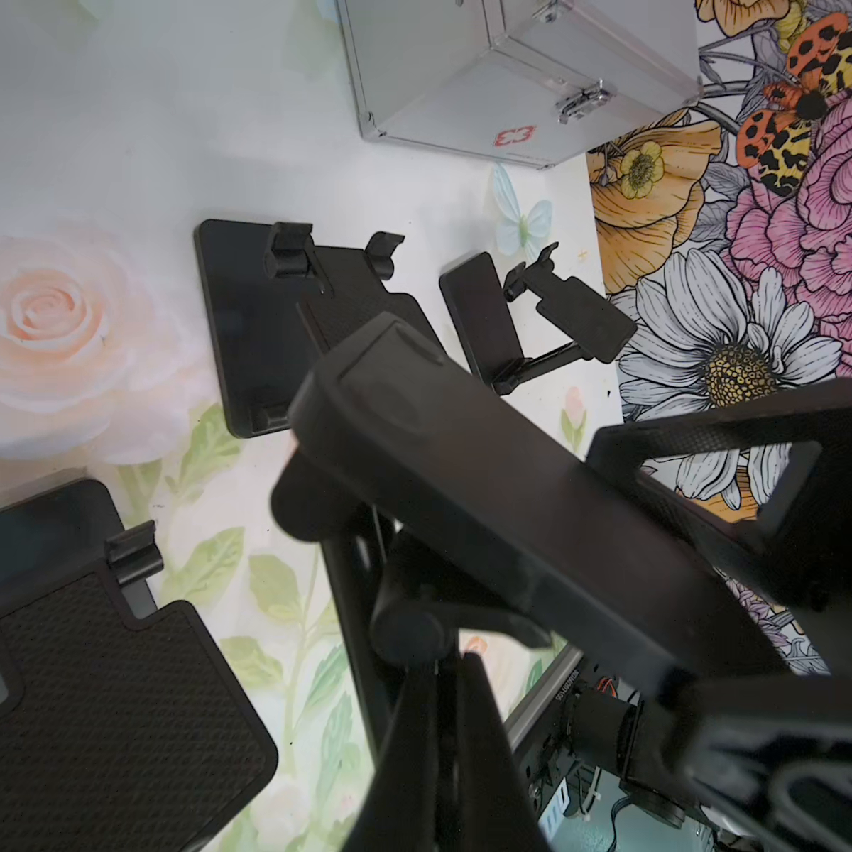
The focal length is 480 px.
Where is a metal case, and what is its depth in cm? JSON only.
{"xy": [520, 81], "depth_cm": 31.1}
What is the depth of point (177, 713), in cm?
16.0
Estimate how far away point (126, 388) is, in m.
0.24
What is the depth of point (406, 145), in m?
0.38
